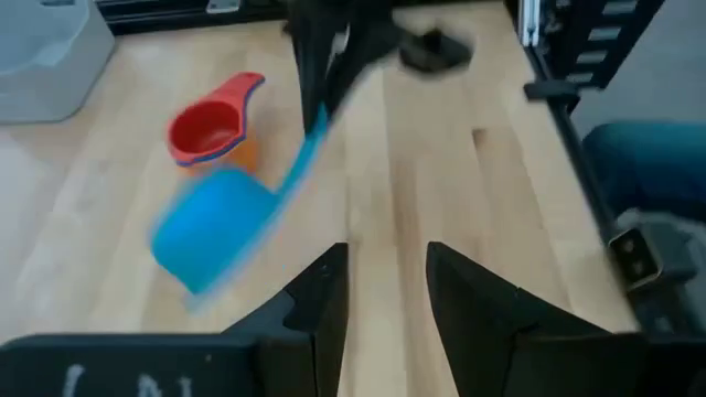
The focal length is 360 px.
The spot at pixel column 209, row 118 is how far from the camera? Use centimetres. Digits only. 38.5
How far off is the spot at pixel column 312, row 162 from whoever took this picture? Use centimetres. Digits only. 39.2
For my depth test, please say which of the spot at pixel column 203, row 226 and the spot at pixel column 65, row 150 is the farther object. spot at pixel column 65, row 150
